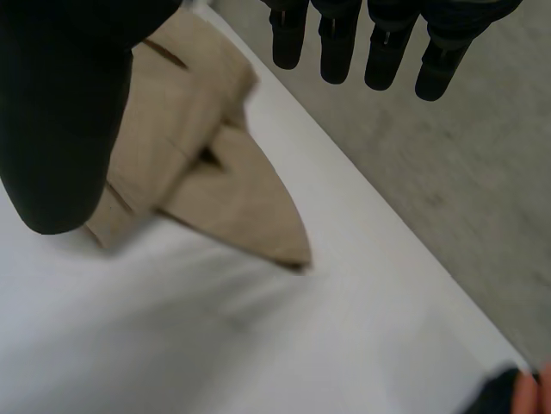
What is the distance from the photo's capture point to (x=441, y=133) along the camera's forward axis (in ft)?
2.03

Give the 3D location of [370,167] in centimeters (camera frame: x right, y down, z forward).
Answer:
(20.4, -7.6, 70.5)

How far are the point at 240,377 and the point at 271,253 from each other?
128mm

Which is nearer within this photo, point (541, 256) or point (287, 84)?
point (541, 256)

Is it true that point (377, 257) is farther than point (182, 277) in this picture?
Yes

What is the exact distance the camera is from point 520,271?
56.4 centimetres

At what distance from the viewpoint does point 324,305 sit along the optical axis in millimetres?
333

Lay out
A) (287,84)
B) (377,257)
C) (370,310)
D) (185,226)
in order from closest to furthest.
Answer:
(185,226), (370,310), (377,257), (287,84)

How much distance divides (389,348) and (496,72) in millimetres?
492

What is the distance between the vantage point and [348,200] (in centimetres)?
55.8

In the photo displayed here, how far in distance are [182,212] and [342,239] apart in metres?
0.23

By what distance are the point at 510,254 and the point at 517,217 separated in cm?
6.3

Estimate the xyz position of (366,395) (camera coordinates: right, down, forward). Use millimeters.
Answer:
(80, 163, 287)

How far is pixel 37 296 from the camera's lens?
0.628 ft

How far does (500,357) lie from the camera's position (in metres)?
0.51

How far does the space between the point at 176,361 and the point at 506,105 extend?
621mm

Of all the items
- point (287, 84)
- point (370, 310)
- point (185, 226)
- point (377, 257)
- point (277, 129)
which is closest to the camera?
point (185, 226)

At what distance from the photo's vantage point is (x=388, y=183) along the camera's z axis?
685mm

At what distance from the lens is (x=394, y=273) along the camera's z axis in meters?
0.48

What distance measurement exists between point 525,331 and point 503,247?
0.477 ft

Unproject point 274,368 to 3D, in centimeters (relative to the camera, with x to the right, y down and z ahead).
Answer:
(0.1, 12.2, 25.1)

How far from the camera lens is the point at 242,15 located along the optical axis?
87.3 centimetres

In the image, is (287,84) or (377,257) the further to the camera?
(287,84)
